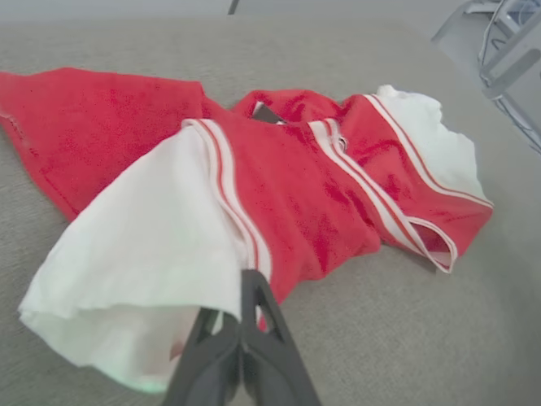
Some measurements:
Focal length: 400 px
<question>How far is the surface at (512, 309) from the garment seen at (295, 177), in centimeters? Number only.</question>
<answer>24.5</answer>
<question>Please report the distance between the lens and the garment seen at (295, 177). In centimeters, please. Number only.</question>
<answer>25.4</answer>
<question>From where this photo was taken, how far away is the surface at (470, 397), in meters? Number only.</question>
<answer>0.284</answer>
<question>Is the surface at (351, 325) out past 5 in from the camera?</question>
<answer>Yep</answer>
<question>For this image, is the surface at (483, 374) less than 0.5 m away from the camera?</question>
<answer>Yep</answer>
